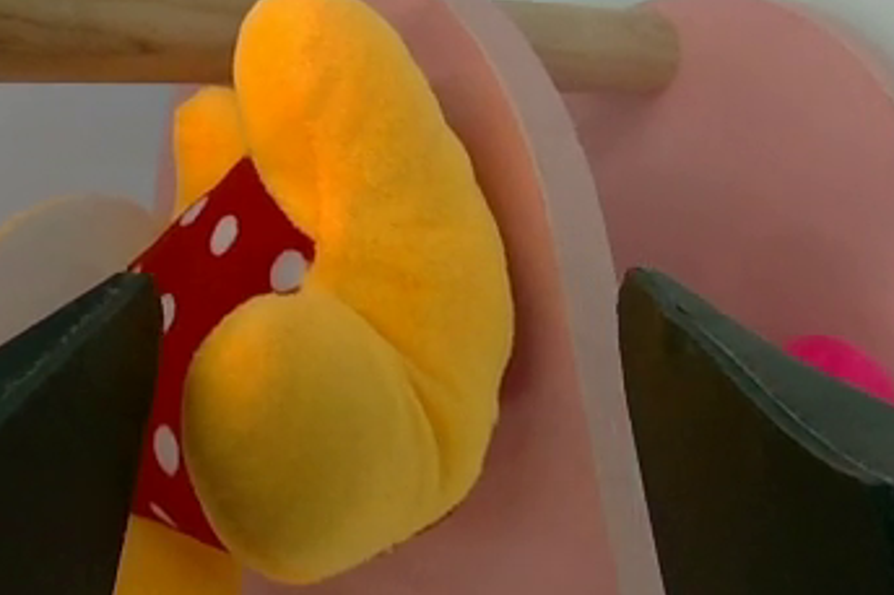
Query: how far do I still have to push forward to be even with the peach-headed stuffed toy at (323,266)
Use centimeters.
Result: 1.5 centimeters.
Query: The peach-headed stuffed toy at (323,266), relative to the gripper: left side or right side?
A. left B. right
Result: A. left
